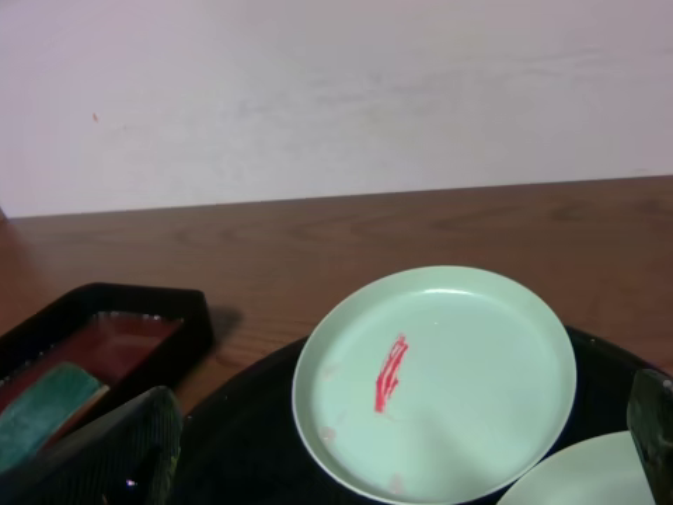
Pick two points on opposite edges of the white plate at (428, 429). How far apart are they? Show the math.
Real size ≈ 17.9 cm
Opposite edges: (293, 385), (574, 385)
Size in the image = 574 - 293 = 281 px
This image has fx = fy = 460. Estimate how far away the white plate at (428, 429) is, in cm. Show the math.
Distance = focal length * real size / size in the image = 460 * 17.9 / 281 = 29.3 cm
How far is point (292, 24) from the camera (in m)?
0.555
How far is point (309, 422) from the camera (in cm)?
29.1
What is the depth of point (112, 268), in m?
0.598
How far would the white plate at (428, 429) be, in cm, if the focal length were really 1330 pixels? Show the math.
Distance = focal length * real size / size in the image = 1330 * 17.9 / 281 = 84.7 cm
